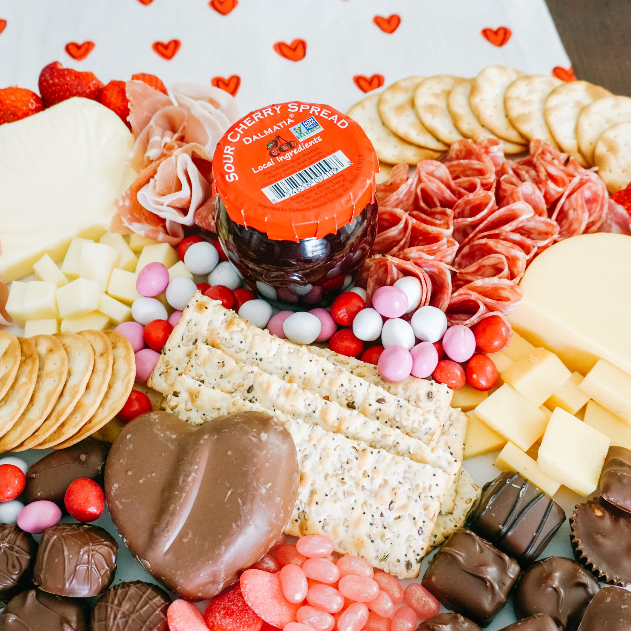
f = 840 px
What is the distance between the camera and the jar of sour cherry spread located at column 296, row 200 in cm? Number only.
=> 32.4
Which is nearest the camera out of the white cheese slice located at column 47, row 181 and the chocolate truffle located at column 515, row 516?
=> chocolate truffle
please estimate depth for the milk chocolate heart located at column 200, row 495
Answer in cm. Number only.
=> 32.4
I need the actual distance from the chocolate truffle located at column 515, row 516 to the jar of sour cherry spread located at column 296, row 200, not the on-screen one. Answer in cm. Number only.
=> 15.3
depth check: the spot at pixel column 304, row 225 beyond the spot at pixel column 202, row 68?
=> Nope
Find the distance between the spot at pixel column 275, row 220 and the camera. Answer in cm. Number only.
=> 31.9
